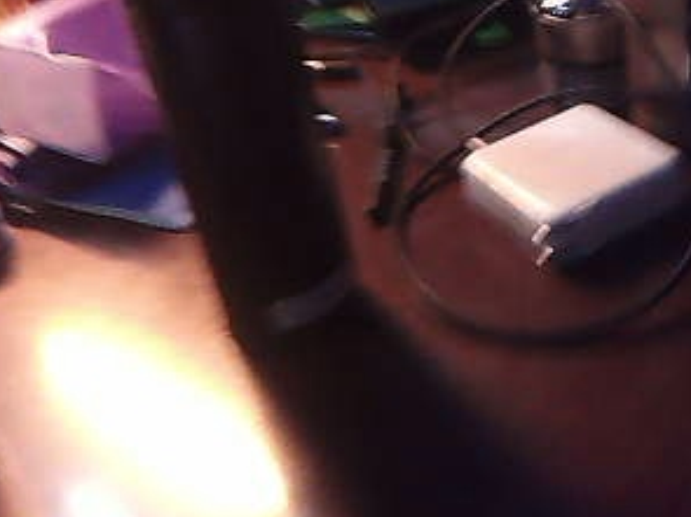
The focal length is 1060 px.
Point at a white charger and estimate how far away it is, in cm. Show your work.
Position in the image: (575, 181)
Opposite edges: (494, 216), (666, 144)
Apparent size = sqrt((666 - 494)^2 + (216 - 144)^2) = 186 px
True size ≈ 8.8 cm
Distance from the camera = focal length * true size / apparent size = 1060 * 8.8 / 186 = 50.2 cm
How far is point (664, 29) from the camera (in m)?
0.520
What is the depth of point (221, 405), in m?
0.446
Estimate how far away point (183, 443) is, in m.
0.430
